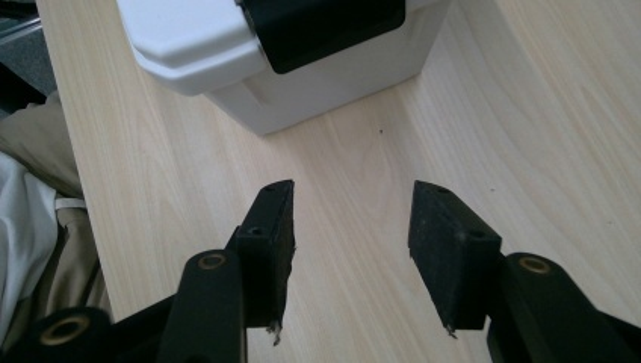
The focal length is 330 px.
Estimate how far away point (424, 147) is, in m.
0.27
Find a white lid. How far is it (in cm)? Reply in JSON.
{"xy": [192, 38], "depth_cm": 13.6}
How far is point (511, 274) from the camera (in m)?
0.06
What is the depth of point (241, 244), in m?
0.07
